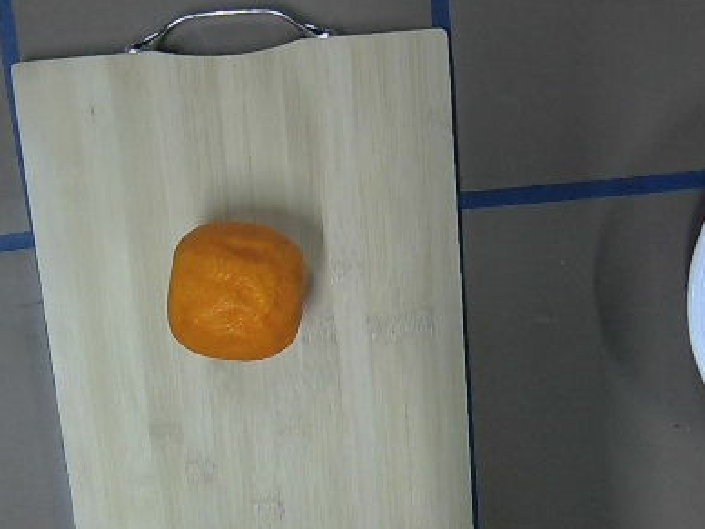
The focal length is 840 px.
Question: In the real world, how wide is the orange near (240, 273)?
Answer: about 6.8 centimetres

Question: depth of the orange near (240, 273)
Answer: about 42.0 centimetres

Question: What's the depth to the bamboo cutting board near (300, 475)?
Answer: about 50.1 centimetres

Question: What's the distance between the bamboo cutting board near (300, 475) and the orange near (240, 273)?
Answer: about 14.5 centimetres

